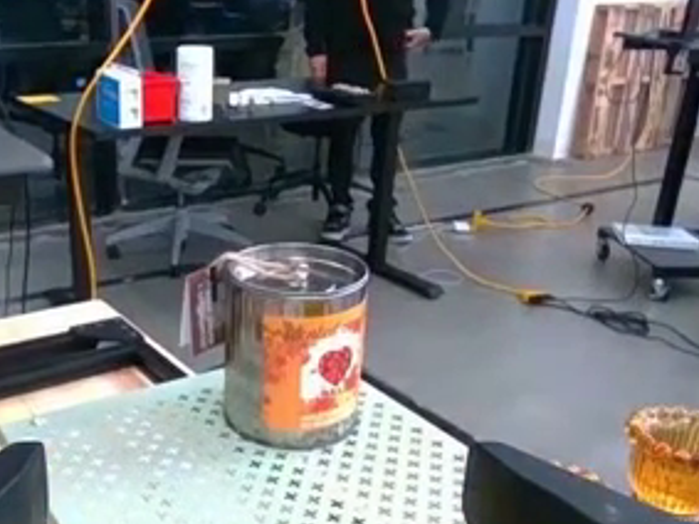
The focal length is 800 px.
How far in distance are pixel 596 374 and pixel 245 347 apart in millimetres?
2521

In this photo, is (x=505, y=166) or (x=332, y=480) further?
(x=505, y=166)

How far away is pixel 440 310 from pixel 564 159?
2.68 m

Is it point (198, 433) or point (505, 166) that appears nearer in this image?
point (198, 433)

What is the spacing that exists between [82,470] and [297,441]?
11.5 cm

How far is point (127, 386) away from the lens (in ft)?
2.44

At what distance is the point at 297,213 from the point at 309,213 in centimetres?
6.5

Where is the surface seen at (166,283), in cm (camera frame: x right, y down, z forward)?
(-75.9, 8.5, 325.7)

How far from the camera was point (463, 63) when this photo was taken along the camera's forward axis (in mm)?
5208

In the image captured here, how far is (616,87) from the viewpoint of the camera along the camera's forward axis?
17.627 feet

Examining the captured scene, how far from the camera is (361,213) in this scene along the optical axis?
4275mm

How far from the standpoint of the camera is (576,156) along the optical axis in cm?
556.8

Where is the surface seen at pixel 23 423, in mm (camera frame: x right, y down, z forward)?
(-183, 91, 422)

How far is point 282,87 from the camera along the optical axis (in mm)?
3031

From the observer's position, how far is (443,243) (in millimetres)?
3976

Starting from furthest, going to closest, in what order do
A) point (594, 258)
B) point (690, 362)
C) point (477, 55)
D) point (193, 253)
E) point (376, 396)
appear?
point (477, 55), point (594, 258), point (193, 253), point (690, 362), point (376, 396)

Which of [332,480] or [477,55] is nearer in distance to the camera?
[332,480]

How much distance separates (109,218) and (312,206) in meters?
1.17

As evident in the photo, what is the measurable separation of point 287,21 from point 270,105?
144.8 centimetres

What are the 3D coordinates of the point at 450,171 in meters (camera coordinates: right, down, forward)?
(0.587, -0.540, 5.189)

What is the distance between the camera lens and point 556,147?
17.974 feet

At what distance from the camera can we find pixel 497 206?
450.8 cm

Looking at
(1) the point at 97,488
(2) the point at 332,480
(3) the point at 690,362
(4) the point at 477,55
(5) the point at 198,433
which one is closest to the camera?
(1) the point at 97,488
